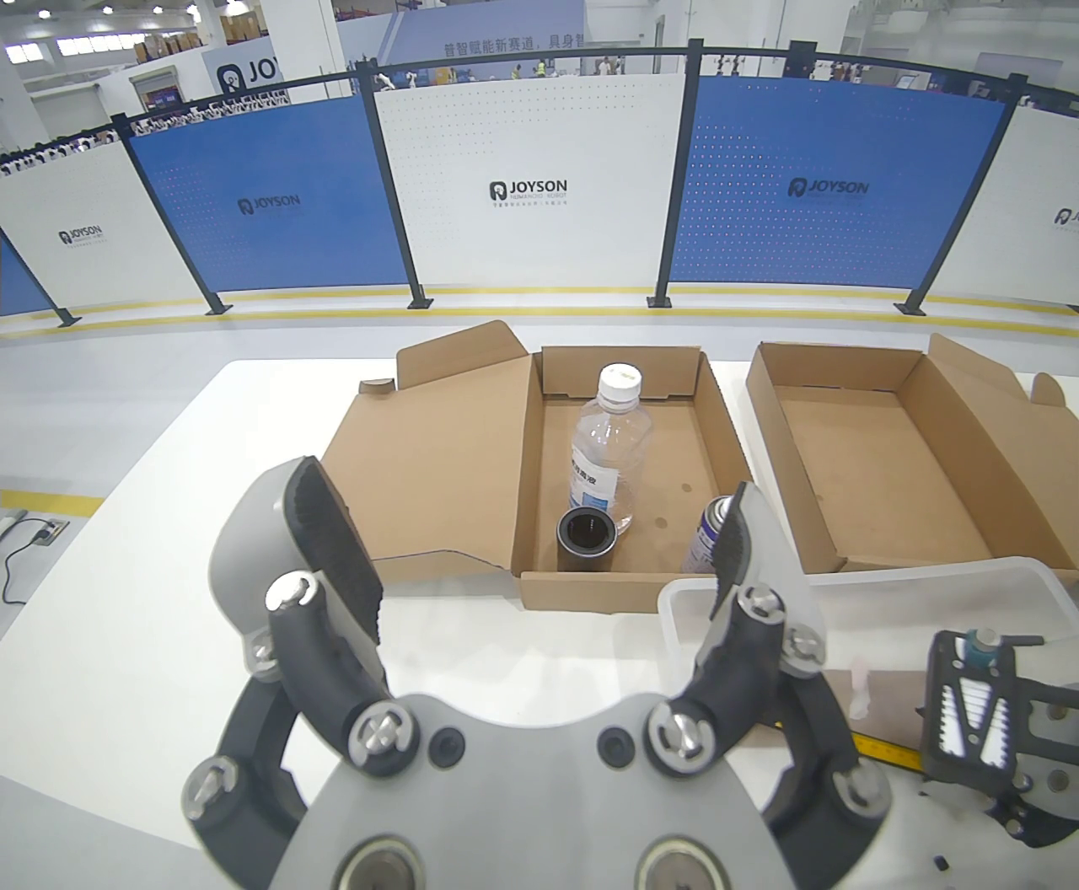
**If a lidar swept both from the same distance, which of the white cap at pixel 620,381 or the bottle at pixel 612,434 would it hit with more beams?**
the bottle

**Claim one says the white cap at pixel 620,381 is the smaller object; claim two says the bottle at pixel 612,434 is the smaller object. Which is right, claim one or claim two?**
claim one

